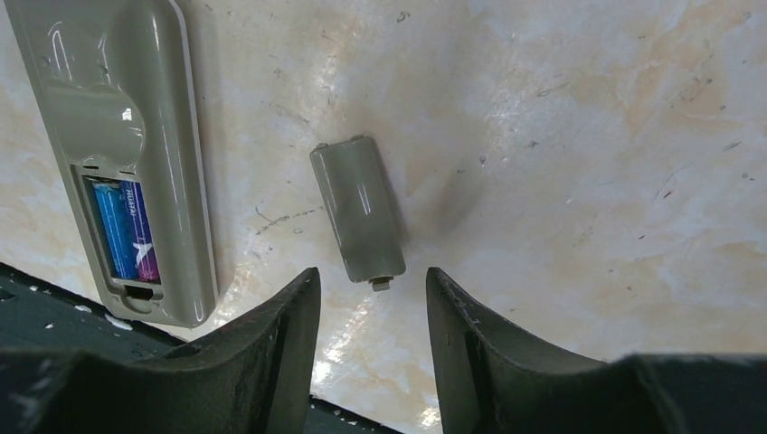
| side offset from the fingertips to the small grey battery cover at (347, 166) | left: 9 millimetres |
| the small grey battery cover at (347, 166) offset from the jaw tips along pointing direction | 26 millimetres |
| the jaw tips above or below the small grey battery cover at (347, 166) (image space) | below |
